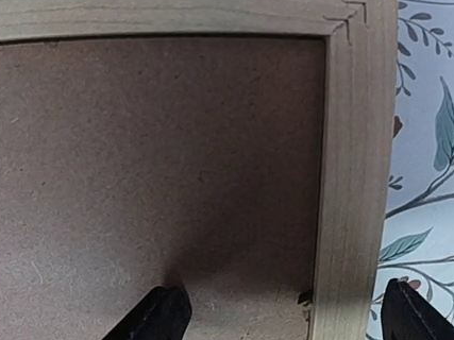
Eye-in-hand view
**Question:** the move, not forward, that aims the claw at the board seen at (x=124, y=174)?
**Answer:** Left: 4.1 cm / up: 3.6 cm.

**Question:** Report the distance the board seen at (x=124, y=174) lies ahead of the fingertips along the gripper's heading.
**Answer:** 1.2 cm.

